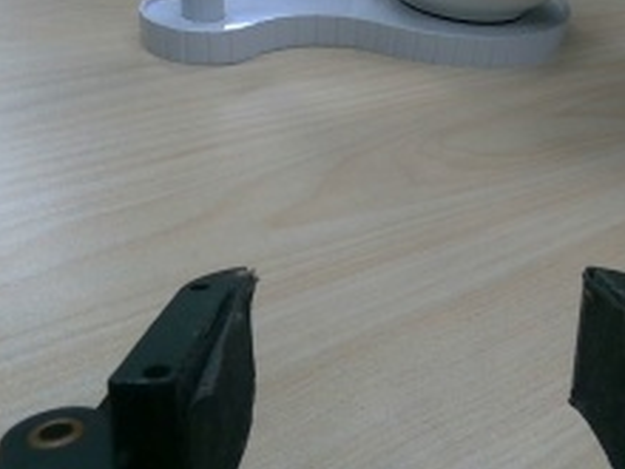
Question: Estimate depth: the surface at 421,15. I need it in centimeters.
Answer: around 32.1 centimetres

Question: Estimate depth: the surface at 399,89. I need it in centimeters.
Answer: around 28.6 centimetres

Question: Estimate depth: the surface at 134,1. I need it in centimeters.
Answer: around 34.2 centimetres

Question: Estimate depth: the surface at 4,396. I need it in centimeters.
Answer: around 14.2 centimetres

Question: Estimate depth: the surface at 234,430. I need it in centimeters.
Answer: around 8.5 centimetres

